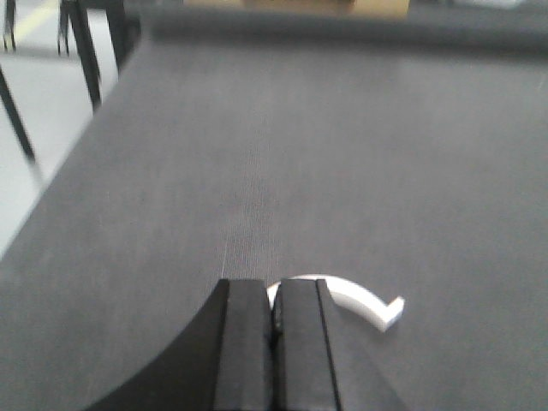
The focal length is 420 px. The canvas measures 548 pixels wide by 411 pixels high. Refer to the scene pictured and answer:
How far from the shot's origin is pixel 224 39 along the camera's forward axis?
90.4 cm

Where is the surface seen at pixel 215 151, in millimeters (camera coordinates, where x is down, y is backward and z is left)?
(-52, -613, 72)

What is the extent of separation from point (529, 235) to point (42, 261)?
0.56 meters

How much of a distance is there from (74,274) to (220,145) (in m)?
0.27

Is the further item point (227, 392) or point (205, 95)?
point (205, 95)

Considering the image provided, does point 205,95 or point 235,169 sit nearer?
point 235,169

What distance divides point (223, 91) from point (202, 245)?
36.1 centimetres

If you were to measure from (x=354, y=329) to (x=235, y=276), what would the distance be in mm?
130

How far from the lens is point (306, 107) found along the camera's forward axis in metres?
0.72

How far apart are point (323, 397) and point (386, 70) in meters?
0.86

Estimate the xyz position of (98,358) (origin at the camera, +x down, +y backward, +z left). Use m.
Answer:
(0.152, -0.378, 0.148)

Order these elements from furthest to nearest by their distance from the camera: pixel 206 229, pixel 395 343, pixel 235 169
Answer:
pixel 235 169 → pixel 206 229 → pixel 395 343

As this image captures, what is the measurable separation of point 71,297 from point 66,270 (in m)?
0.04

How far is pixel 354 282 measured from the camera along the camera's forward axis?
1.467 ft

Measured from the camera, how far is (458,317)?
0.42 metres

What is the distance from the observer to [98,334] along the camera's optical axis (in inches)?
15.51

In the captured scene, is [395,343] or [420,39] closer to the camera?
[395,343]

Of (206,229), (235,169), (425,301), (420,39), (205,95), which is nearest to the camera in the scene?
(425,301)

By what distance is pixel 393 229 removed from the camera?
513 mm

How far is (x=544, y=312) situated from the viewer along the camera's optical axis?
43.5cm

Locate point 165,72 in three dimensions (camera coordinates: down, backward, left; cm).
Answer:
(-21.5, -79.6, 18.6)

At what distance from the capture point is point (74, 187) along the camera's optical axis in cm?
54.4

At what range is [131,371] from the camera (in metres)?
0.37
